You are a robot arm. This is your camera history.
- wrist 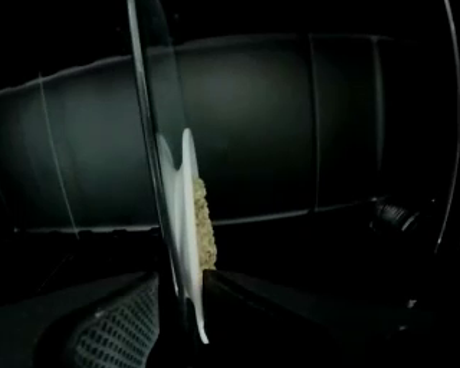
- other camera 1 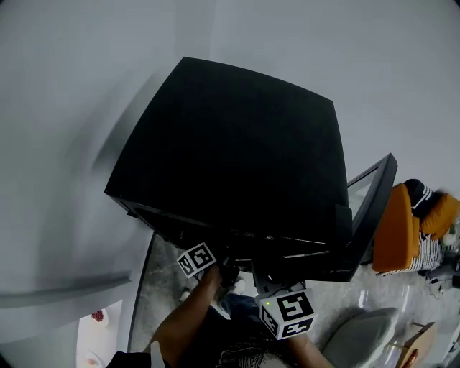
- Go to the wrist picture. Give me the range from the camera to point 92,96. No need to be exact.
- 11 in
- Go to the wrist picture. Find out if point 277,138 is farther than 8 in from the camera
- Yes
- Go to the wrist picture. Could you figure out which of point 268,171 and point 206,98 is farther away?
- Point 268,171
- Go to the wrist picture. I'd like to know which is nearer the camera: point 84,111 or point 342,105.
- Point 84,111
